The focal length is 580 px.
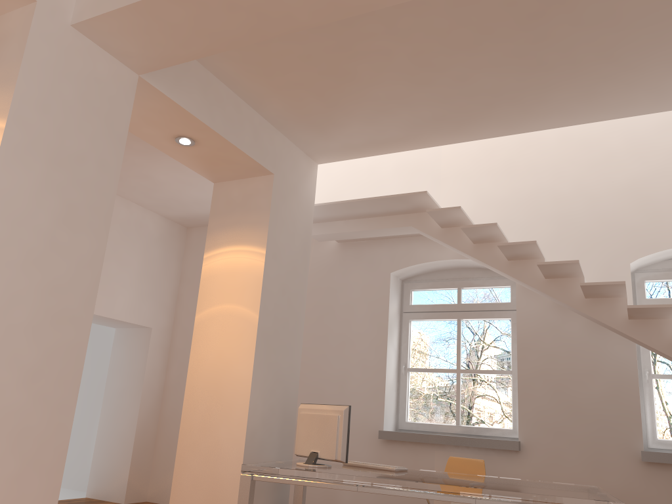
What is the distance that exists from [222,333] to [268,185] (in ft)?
4.16

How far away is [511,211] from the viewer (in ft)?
19.1

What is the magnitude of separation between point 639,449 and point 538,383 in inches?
36.4

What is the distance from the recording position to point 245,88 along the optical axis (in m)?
4.34

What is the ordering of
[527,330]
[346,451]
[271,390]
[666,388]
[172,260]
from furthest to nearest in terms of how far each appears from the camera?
[172,260] > [666,388] > [527,330] > [271,390] > [346,451]

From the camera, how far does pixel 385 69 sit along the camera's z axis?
3994 mm

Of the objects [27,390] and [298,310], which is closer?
[27,390]

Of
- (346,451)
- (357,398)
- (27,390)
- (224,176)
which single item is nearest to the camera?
(27,390)

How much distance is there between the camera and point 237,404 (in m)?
4.37

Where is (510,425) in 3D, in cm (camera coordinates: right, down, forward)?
(217, 216, 724)

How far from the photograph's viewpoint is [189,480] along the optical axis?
172 inches

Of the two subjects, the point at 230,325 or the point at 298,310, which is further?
the point at 298,310

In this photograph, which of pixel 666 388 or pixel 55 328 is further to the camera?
pixel 666 388

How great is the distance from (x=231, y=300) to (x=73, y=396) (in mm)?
1794

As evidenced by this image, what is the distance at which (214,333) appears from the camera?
4.66 m

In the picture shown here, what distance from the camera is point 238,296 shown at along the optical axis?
4.65m

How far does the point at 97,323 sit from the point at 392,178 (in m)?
3.92

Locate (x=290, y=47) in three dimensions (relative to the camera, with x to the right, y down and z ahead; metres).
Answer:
(-0.30, -1.35, 3.83)

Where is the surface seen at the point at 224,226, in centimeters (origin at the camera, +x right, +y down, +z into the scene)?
(-94, -21, 493)

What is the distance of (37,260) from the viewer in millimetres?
2858

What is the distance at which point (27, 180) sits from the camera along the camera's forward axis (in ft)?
9.31

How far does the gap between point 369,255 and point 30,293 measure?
4.05 meters

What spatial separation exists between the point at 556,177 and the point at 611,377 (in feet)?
6.42
